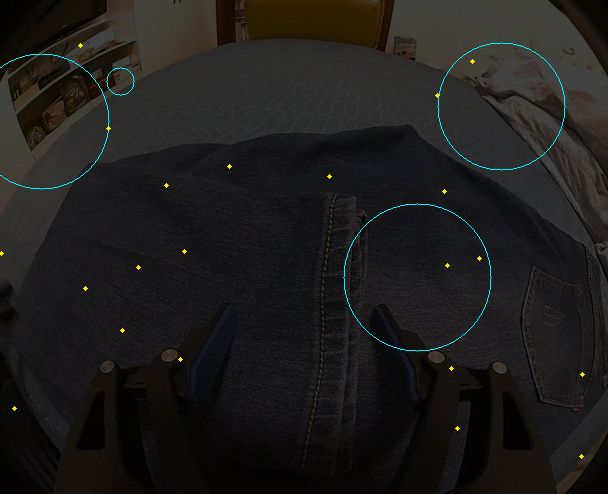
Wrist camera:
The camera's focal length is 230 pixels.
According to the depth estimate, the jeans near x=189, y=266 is 12.9 cm from the camera.
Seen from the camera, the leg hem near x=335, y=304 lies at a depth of 11.3 cm.
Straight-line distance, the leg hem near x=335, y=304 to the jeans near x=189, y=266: 8.7 cm.
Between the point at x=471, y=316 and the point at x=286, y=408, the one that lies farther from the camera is the point at x=471, y=316.
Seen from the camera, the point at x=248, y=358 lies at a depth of 10.2 cm.
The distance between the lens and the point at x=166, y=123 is 25.9 cm.
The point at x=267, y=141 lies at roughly 18.7 cm from the camera.
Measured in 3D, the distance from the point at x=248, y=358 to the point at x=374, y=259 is 9.1 cm.
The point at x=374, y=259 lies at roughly 14.0 cm from the camera.
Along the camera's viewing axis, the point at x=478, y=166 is 25.1 cm out.
